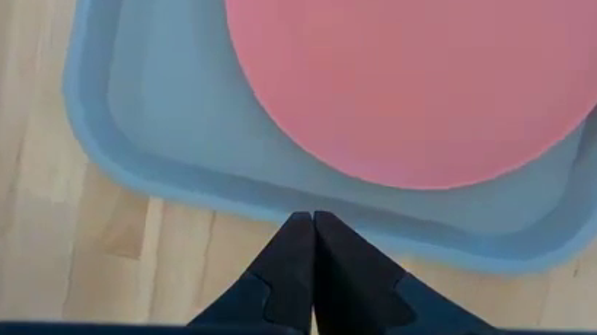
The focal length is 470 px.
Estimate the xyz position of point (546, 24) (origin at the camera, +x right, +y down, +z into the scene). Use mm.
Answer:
(153, -89, 298)

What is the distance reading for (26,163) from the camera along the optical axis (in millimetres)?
315

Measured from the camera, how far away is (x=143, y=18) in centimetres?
30.2

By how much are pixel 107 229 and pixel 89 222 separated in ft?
0.044

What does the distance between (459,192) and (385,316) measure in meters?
0.275

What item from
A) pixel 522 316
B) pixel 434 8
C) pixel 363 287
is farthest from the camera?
pixel 522 316

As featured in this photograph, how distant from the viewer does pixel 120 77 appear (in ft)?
1.008

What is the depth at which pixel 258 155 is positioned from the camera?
0.315 metres

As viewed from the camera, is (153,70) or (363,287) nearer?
(363,287)

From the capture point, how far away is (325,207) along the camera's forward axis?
31.3cm

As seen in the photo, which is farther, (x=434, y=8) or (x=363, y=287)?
(x=434, y=8)

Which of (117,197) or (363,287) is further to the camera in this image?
(117,197)

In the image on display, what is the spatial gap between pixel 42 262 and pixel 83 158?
82mm

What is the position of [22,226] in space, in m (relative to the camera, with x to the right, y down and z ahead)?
(-0.196, 0.042, 0.321)

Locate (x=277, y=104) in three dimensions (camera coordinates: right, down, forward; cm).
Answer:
(-1.4, -4.1, 30.1)

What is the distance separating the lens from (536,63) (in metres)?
0.303

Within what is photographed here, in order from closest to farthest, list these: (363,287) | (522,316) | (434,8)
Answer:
(363,287) < (434,8) < (522,316)

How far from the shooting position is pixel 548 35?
0.983ft

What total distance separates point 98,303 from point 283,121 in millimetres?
186

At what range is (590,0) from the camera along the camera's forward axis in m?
0.295

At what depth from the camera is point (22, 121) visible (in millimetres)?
311

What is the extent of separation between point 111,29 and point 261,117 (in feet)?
0.379

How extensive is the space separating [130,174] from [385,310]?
262 mm
